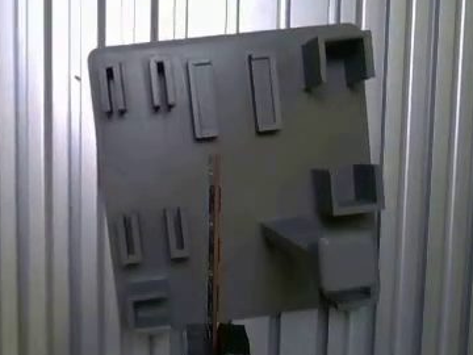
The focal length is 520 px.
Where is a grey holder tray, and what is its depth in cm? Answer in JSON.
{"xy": [268, 100], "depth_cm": 38.3}
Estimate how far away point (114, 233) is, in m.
0.388
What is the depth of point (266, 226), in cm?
38.6
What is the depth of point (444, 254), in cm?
41.6
